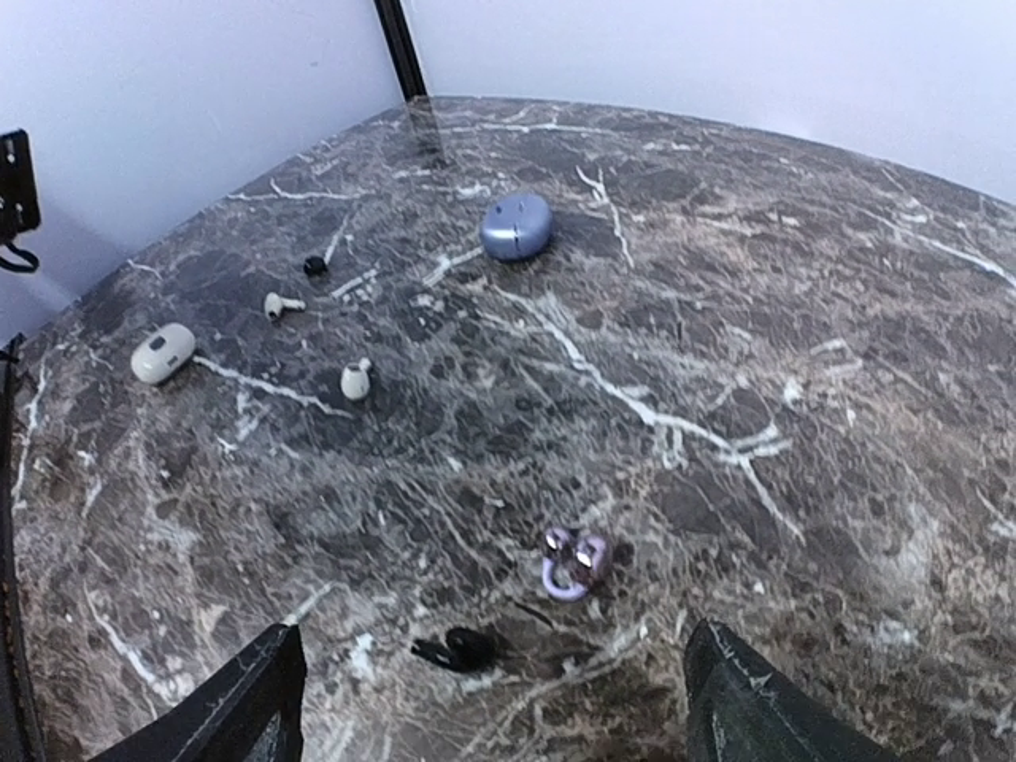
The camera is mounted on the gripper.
What would you say the width of the closed blue-grey case at pixel <518, 226> is? 4.5cm
Which one's nearer, the black earbud at pixel <454, 648> or the stemmed white earbud at pixel <283, 304>? the black earbud
What's the camera's distance to the small white case at pixel <164, 353>? 34.2cm
Roughly how far is the stemmed white earbud at pixel <283, 304> from the small white case at pixel <164, 353> in the actual scene? 9.6cm
